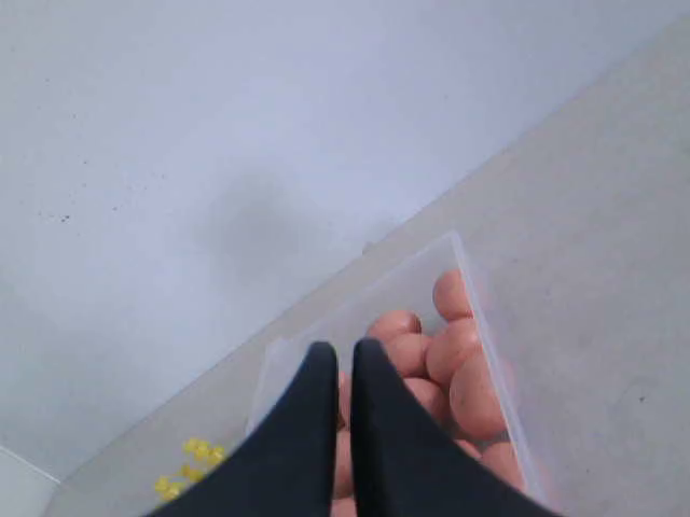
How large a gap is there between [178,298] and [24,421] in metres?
0.43

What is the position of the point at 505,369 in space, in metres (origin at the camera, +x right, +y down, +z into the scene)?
(0.118, 0.097, 0.390)

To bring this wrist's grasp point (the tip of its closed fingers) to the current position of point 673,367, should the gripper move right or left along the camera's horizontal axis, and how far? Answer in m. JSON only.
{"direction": "right", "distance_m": 0.190}

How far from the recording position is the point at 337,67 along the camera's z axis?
61.9 cm

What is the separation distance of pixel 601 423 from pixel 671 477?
0.166 ft

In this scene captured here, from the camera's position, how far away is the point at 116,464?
0.85m

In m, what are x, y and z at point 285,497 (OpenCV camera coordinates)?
(-0.007, 0.031, 0.063)

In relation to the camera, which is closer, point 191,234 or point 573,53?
point 573,53

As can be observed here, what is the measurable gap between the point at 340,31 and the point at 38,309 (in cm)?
62.0

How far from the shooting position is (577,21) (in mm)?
584

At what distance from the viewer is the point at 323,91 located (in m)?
0.63

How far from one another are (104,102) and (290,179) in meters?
0.24

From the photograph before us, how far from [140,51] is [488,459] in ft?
1.85

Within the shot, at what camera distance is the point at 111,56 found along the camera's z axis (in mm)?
626

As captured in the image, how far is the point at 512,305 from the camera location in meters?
0.44

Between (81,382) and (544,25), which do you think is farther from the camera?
(81,382)

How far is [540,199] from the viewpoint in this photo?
521 mm

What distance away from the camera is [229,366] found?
810 millimetres

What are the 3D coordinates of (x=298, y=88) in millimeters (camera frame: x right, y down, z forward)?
(-54, -177, 634)

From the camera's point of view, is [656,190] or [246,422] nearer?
[656,190]

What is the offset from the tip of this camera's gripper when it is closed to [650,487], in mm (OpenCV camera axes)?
(156, 95, 152)

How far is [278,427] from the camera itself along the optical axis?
8.2 centimetres

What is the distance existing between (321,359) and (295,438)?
0.03m

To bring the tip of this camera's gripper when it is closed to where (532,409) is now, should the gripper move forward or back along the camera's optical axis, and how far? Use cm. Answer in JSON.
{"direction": "forward", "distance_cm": 23.6}

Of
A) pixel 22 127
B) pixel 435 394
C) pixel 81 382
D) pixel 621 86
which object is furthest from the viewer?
pixel 81 382

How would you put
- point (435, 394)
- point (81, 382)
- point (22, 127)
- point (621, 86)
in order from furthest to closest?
point (81, 382) > point (22, 127) > point (621, 86) > point (435, 394)

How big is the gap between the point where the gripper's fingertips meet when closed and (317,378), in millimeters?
24
